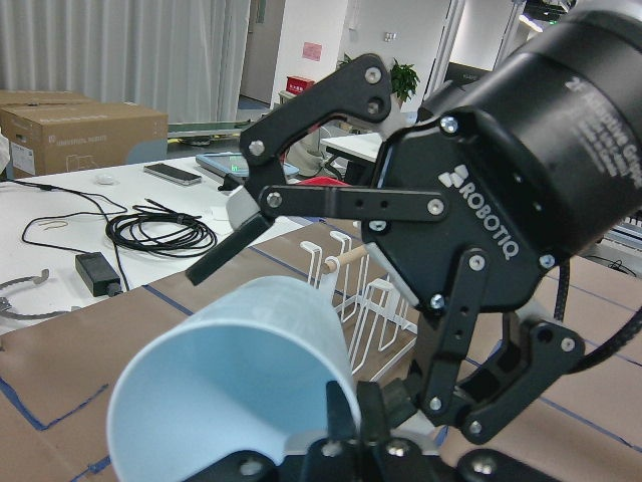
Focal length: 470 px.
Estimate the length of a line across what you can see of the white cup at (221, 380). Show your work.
Actual size ~ 7.9 cm
Edges: (109, 404), (346, 354)
Size in the image = sqrt((346 - 109)**2 + (404 - 354)**2) = 242 px
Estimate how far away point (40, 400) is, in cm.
49.0
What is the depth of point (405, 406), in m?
0.18
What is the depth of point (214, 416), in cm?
19.1
